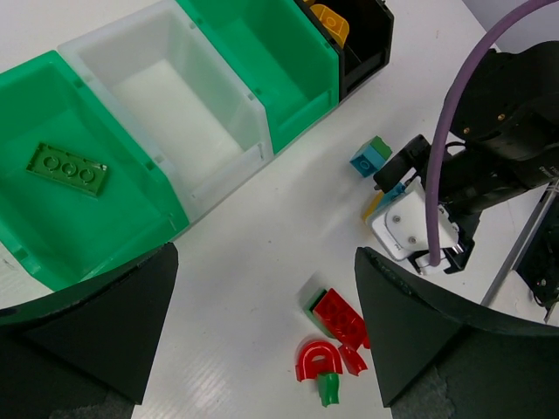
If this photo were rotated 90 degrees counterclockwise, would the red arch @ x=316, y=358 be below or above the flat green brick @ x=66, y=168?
Above.
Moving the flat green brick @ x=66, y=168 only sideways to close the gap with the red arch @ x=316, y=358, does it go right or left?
Right.
